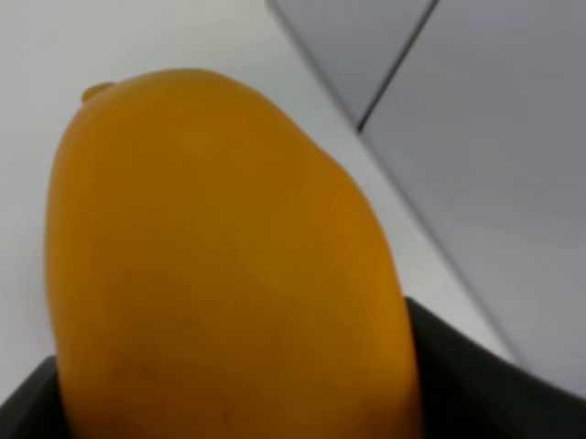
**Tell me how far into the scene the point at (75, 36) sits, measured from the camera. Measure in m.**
0.302

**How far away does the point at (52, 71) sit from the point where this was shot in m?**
0.289

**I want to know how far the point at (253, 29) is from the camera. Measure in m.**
0.337

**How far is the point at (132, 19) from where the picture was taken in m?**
0.316

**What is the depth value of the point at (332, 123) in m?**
0.329

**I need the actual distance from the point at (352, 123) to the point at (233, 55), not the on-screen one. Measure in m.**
0.081

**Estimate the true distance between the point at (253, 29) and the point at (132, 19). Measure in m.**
0.070

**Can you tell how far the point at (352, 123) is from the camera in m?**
0.333

